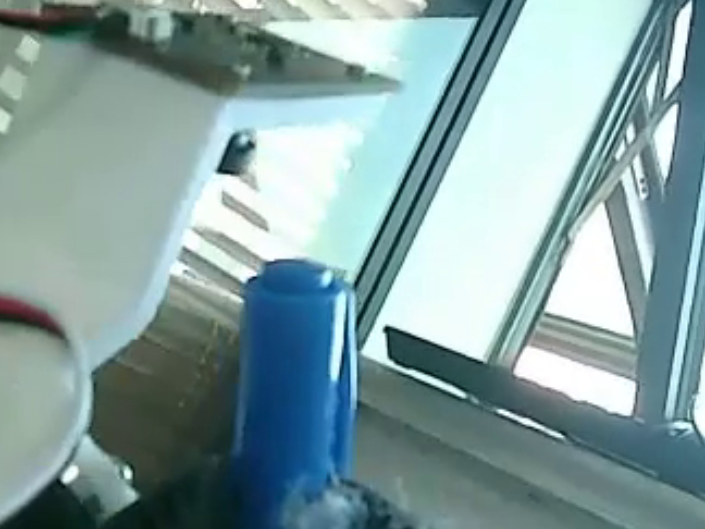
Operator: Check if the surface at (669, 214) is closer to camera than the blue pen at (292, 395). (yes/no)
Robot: no
